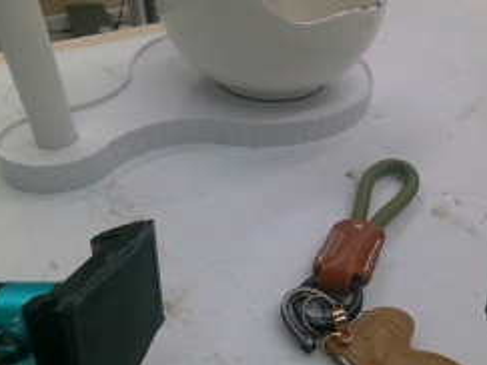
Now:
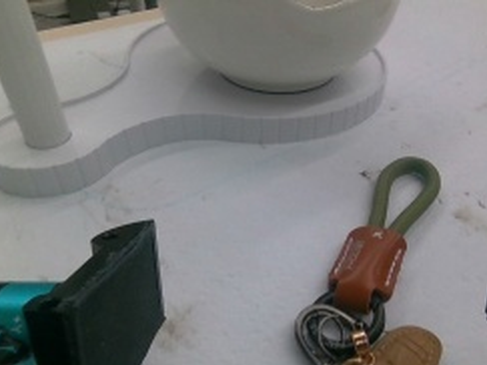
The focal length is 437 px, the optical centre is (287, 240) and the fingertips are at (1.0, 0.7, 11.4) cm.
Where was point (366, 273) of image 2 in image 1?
[347, 260]
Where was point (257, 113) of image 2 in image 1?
[251, 118]
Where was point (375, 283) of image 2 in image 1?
[355, 269]
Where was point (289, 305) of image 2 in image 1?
[277, 289]
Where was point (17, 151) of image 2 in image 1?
[28, 151]
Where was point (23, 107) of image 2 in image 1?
[35, 110]
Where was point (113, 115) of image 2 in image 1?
[117, 119]
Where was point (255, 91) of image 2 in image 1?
[250, 99]
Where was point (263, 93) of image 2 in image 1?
[257, 100]
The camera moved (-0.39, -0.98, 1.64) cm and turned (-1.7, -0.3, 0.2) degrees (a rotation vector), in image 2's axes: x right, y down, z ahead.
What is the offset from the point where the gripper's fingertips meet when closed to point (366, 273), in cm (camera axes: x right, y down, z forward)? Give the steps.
Same point in image 1: (347, 260)
Lens distortion: small
Corrected for the turn = (347, 260) rotated by (1.7, 0.3, -0.2) degrees = (349, 247)
Disparity in y = 247 - 273 = -26 px
Pixels from centre = 247 - 240 = 7 px
Depth = (focal length * move down - pixels from centre * move ahead) / disparity = (437 * (-0.98) - 7 * 1.64) / (-26) = (-428.26 - 11.48) / (-26) = -439.74 / (-26) = 16.9 cm
Right of the camera = (x - centre x) * depth / focal length = (366 - 287) * 16.9 / 437 = 3.1 cm
Down from the camera = (y - centre y) * depth / focal length = (273 - 240) * 16.9 / 437 = 1.3 cm
From the fingertips = (right, down, depth) - fingertips = (3.1, 1.3, 16.9) - (1.0, 0.7, 11.4) = (2.1, 0.6, 5.5) cm
Would the fingertips close on that exact spot? no
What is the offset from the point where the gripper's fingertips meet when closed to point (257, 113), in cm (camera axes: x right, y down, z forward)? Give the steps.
Same point in image 1: (251, 118)
Lens distortion: small
Corrected for the turn = (251, 118) rotated by (1.7, 0.3, -0.2) degrees = (253, 104)
Disparity in y = 104 - 113 = -9 px, too small to triangulate
Estimated depth ~ 23.6 cm
Right of the camera = (x - centre x) * depth / focal length = (257 - 287) * 23.6 / 437 = -1.6 cm
Down from the camera = (y - centre y) * depth / focal length = (113 - 240) * 23.6 / 437 = -6.9 cm
From the fingertips = (right, down, depth) - fingertips = (-1.6, -6.9, 23.6) - (1.0, 0.7, 11.4) = (-2.6, -7.6, 12.2) cm
Would the fingertips close on that exact spot? no
